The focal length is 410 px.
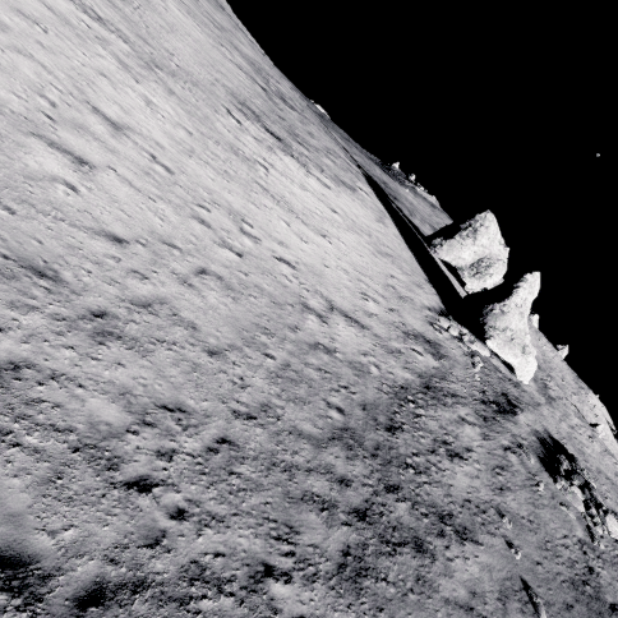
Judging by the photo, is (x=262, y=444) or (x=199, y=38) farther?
(x=199, y=38)

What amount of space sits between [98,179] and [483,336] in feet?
75.1

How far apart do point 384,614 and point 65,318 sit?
9.94 m

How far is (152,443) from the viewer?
27.8ft

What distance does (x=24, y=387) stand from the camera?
24.6ft

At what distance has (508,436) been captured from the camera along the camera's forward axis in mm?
20795

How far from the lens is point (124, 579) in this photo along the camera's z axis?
21.1 ft

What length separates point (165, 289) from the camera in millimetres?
11866

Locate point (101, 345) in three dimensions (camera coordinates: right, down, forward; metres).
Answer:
(-4.57, 0.84, 9.20)

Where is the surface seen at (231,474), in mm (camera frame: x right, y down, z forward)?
(-1758, 3825, 9247)

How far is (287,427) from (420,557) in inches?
212

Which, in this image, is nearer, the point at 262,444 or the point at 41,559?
the point at 41,559

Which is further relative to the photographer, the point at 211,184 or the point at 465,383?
the point at 465,383

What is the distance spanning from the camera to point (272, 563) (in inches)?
327

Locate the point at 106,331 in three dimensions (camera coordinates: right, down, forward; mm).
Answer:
(-4620, 547, 9550)

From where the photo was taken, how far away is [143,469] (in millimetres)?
7975

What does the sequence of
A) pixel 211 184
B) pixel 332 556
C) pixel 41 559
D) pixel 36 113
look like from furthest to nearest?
pixel 211 184 > pixel 36 113 > pixel 332 556 > pixel 41 559

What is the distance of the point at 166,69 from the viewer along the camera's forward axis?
20.0 metres

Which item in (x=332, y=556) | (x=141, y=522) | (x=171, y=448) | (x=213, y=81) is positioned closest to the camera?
(x=141, y=522)

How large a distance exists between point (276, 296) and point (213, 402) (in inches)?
241

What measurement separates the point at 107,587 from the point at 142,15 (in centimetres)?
2445

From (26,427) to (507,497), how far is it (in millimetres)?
17392

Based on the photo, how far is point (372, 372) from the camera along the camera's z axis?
54.8 feet
